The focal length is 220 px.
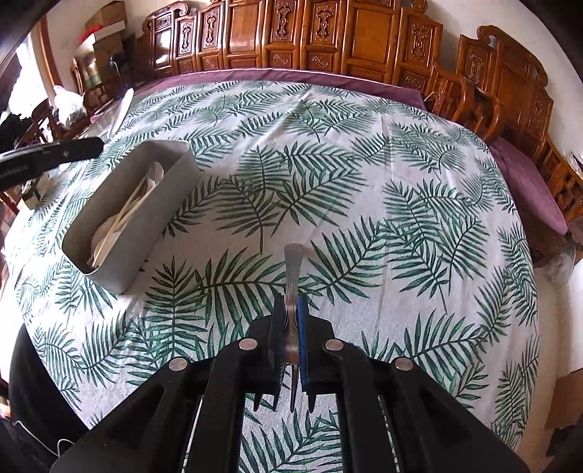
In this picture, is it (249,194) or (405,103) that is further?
(405,103)

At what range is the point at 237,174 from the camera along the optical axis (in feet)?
0.933

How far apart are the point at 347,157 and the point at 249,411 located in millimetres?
329

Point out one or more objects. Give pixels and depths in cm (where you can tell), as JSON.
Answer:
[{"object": "bin", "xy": [146, 218], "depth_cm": 20.7}, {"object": "fork", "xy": [292, 277]}]

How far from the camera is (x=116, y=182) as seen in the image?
0.247m

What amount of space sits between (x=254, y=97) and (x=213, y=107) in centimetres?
9.8

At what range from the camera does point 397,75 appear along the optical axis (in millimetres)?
767

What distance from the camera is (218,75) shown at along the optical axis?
91.3cm

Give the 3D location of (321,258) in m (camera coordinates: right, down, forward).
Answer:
(0.031, 0.013, 0.220)

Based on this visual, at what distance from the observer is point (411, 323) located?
0.597ft

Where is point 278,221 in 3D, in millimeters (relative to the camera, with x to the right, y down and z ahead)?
(-13, -26, 244)

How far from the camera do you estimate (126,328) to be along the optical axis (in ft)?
0.584

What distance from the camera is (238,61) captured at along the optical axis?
0.960 metres

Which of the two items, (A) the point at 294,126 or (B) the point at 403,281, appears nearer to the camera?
(B) the point at 403,281

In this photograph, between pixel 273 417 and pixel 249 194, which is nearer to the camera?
pixel 273 417

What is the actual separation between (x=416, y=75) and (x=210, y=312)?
124.8cm

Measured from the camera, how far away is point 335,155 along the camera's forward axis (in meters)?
0.307

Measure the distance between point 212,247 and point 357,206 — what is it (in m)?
0.171
